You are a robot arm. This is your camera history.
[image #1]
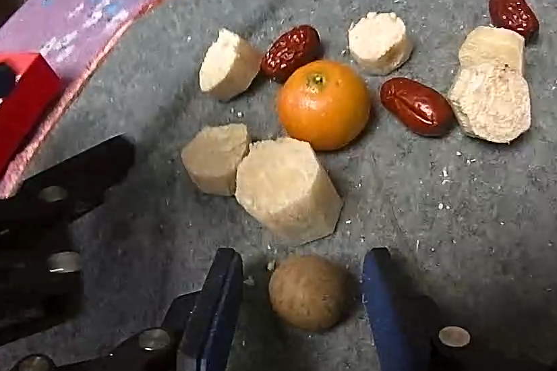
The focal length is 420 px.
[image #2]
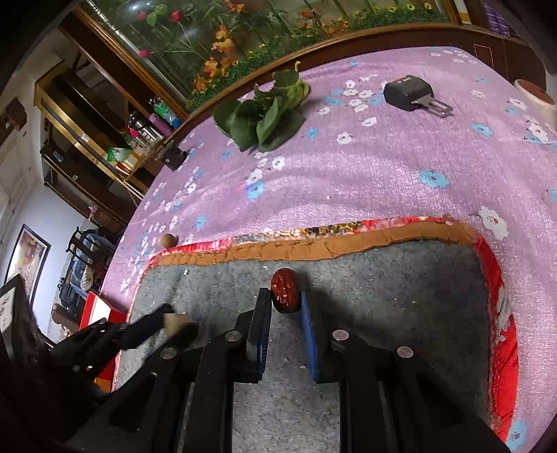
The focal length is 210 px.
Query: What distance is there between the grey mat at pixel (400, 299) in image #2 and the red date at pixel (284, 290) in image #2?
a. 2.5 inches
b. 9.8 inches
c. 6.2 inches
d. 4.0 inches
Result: a.
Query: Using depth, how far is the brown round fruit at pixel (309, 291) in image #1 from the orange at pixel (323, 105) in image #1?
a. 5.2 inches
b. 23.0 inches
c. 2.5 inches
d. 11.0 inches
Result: c.
